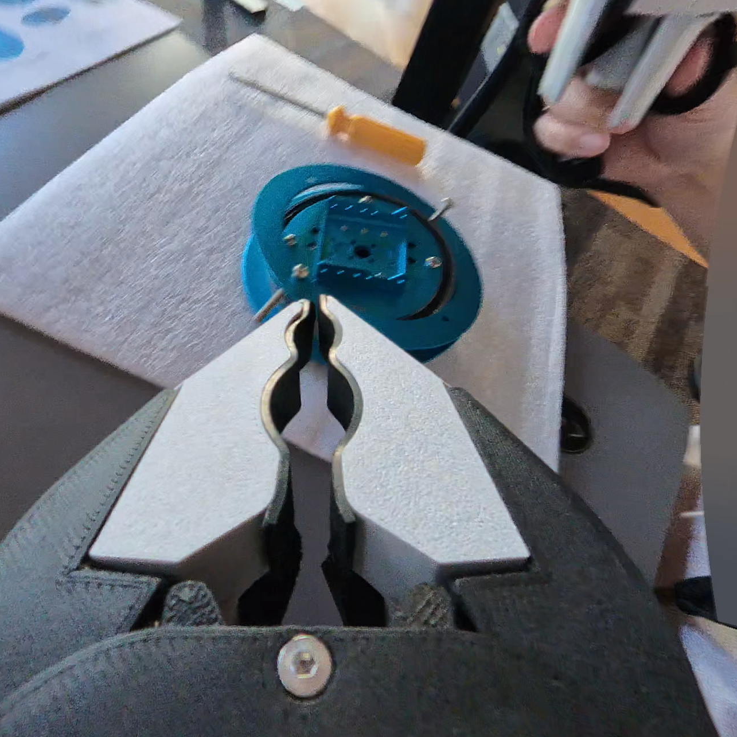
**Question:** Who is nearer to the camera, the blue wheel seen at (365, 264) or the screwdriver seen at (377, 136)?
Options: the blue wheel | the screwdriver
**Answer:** the blue wheel

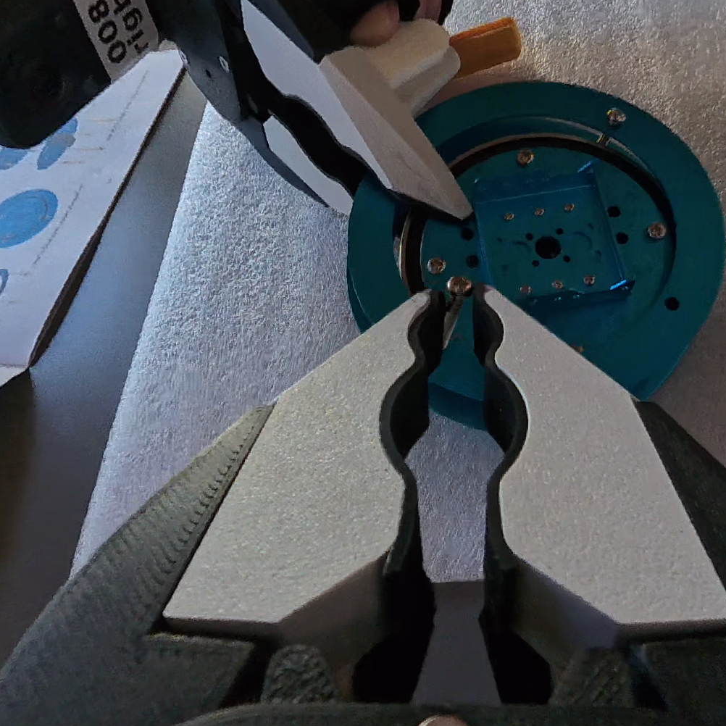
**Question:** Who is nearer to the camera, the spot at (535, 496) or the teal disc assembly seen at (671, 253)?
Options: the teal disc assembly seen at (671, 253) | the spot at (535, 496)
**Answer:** the spot at (535, 496)

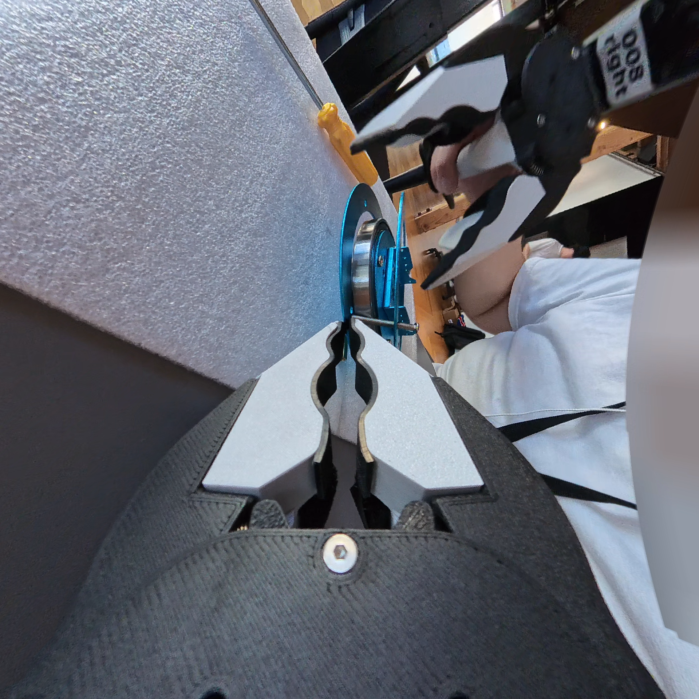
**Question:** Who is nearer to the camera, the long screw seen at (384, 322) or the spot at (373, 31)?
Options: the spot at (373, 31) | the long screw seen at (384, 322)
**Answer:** the long screw seen at (384, 322)

